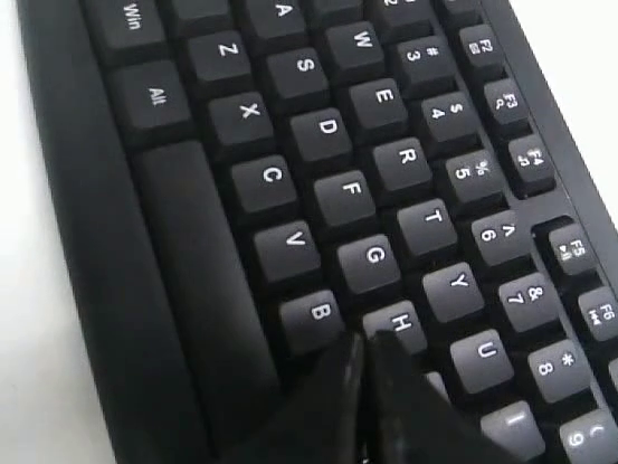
Gripper pointing at the keyboard located at (284,173) with under 2.1 centimetres of offset from its axis?
[A] Yes [B] No
B
